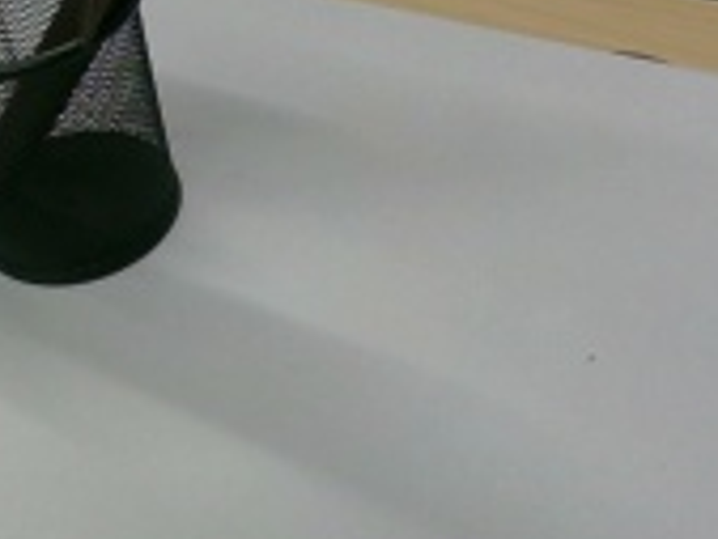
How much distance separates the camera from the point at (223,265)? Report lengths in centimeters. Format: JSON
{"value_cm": 33.6}
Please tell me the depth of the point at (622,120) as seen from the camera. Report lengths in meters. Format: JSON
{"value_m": 0.381}
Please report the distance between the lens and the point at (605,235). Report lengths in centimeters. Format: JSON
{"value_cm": 34.2}
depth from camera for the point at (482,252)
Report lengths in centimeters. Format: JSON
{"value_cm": 33.8}
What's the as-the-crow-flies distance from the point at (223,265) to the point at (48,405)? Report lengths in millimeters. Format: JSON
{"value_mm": 80}
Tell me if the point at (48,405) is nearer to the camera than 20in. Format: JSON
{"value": true}
